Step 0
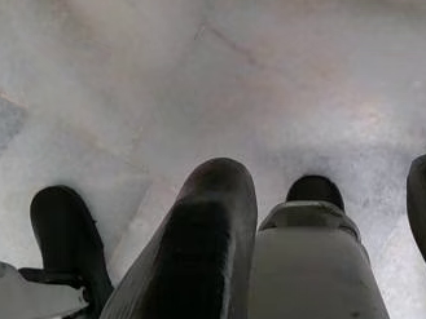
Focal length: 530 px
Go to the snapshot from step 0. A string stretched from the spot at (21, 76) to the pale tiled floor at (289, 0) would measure 13.9in.
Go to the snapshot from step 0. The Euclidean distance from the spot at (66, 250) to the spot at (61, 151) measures 4.9in.
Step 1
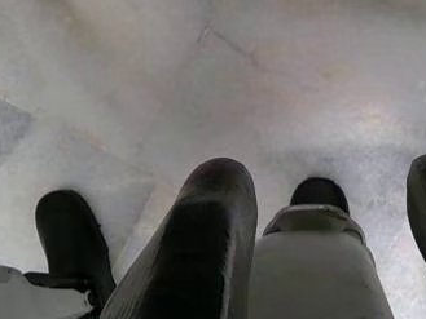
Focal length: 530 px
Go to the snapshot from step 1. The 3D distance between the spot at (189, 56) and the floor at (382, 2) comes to 9.7in.
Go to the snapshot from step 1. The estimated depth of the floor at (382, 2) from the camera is 23.9in.
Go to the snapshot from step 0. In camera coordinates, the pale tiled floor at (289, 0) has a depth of 24.8in.
